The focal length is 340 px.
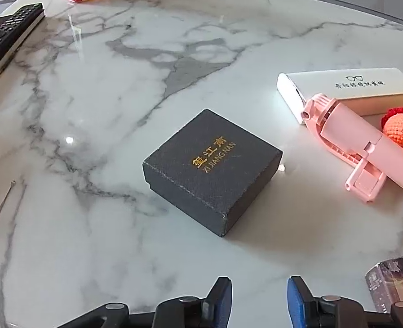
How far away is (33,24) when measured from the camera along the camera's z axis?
44.0cm

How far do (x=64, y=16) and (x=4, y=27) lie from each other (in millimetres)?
100

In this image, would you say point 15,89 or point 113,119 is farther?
point 15,89

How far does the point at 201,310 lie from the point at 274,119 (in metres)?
0.241

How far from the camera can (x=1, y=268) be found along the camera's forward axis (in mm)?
219

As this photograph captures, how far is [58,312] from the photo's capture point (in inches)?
7.92

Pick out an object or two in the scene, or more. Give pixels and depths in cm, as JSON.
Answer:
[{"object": "black box", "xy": [212, 171], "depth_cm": 23.1}, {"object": "pink stick", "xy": [387, 161], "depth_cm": 24.4}, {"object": "desk", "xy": [181, 53], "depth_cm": 38.4}]

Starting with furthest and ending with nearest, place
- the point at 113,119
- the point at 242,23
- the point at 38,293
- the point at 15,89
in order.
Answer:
the point at 242,23, the point at 15,89, the point at 113,119, the point at 38,293

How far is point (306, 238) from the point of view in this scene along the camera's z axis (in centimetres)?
23.7

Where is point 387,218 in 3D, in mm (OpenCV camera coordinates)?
(153, 44, 246)

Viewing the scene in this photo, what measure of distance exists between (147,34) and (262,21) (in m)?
0.162

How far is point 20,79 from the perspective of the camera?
36.4 centimetres

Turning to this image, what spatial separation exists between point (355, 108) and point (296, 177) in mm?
106

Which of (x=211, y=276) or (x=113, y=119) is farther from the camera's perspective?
(x=113, y=119)

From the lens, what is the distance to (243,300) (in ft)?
0.684

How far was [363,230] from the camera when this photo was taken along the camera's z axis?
0.788ft

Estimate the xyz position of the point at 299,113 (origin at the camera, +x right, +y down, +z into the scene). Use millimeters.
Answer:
(91, -48, 305)

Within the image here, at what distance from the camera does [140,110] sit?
32.1 centimetres
